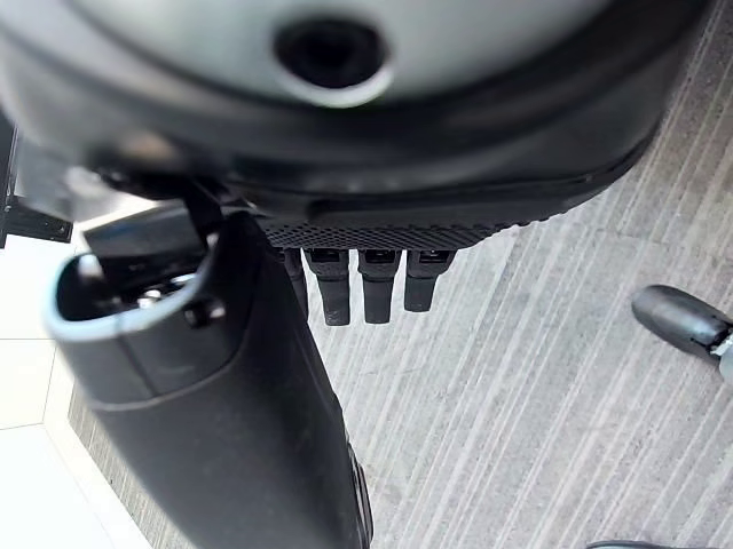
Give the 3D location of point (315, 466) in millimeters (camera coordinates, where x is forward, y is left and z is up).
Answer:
(72, 10, -37)

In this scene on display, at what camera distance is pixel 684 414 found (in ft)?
1.60

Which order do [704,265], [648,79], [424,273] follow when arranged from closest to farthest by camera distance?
[648,79] → [424,273] → [704,265]

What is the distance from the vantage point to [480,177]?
0.06 metres

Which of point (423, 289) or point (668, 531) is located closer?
point (423, 289)

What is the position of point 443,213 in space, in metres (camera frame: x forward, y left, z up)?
(0.073, -0.016, 0.016)

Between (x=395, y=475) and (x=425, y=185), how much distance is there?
782 millimetres

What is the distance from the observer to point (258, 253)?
6.2 centimetres

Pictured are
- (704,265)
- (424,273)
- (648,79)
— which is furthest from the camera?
(704,265)

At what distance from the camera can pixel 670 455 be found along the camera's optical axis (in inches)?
19.54

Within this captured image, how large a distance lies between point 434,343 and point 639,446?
0.34 metres

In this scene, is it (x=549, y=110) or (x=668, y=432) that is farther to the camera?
(x=668, y=432)

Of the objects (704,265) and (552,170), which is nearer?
(552,170)

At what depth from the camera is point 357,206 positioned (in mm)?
67

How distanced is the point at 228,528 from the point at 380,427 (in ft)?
2.35

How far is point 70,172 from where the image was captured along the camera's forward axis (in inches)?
2.10

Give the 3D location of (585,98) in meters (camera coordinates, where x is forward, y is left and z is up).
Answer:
(0.050, -0.032, 0.027)

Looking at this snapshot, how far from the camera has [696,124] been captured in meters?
0.47

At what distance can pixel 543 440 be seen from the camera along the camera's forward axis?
57.3cm

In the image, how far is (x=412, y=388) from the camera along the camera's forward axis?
68.7 centimetres

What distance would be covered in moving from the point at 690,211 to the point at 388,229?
1.966 ft

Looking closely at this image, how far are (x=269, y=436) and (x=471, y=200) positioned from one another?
59mm

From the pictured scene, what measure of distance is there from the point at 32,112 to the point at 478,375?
65.1cm
